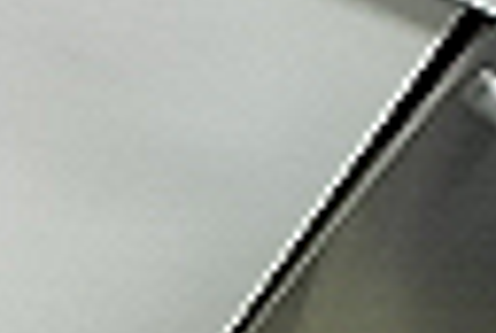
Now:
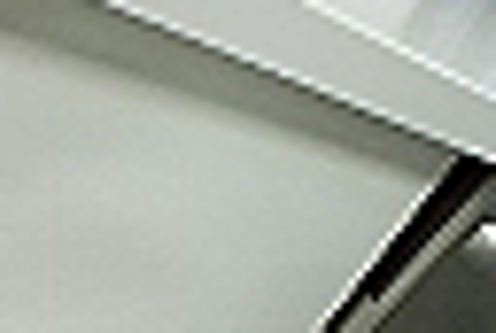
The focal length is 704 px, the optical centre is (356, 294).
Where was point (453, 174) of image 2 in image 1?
[460, 26]
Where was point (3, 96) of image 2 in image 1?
out of view
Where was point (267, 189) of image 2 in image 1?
[281, 30]
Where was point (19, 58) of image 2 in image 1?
out of view
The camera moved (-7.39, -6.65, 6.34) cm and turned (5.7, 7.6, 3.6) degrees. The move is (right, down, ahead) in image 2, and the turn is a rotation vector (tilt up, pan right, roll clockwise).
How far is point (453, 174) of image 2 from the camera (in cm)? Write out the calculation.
Match in image 1: (460, 26)
Lens distortion: small
Without the rotation = (460, 26) rotated by (-5.7, -7.6, -3.6) degrees = (350, 103)
Disparity in x = 350 - 453 = -103 px
Pixels from centre = 350 - 356 = -6 px
Depth = (focal length * move right - pixels from centre * move ahead) / disparity = (704 * (-7.39) - (-6) * 6.34) / (-103) = (-5202.56 - (-38.04)) / (-103) = -5164.52 / (-103) = 50.1 cm
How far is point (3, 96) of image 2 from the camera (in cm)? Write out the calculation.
Match in image 1: out of view, so can't triangulate
Depth: about 32.7 cm
